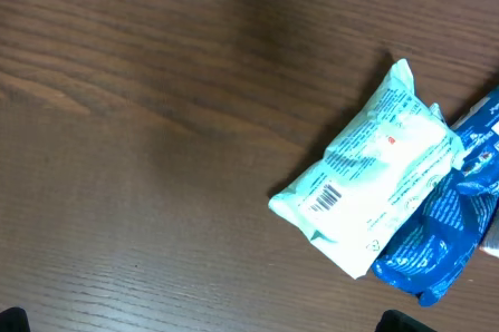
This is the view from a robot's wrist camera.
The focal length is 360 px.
Taken left-right from the claw, the barcode @ (327, 198) is located 3in right.
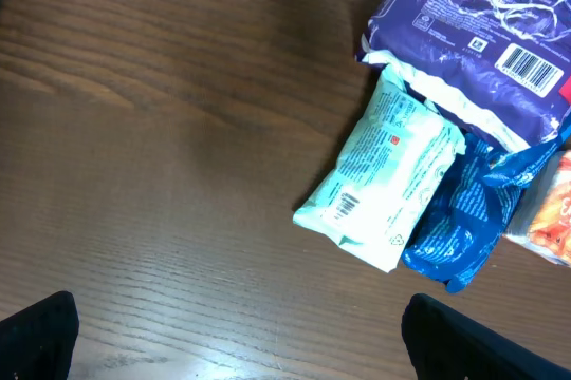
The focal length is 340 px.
Taken left-right from the claw, the blue packet @ (466, 215) is located 6in right.
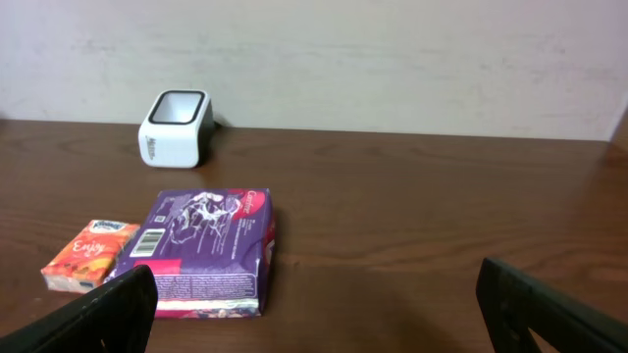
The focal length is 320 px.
Taken left-right from the claw, the barcode @ (144, 248) is located 5in left.
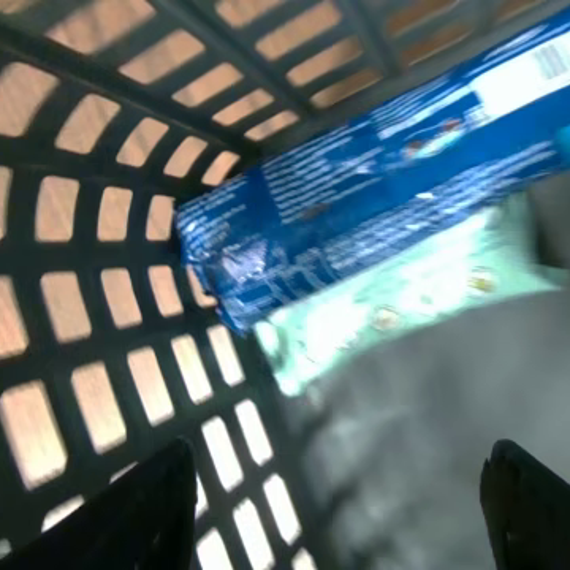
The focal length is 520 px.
Taken left-right from the claw, the blue packet @ (545, 105) is located 3in right.
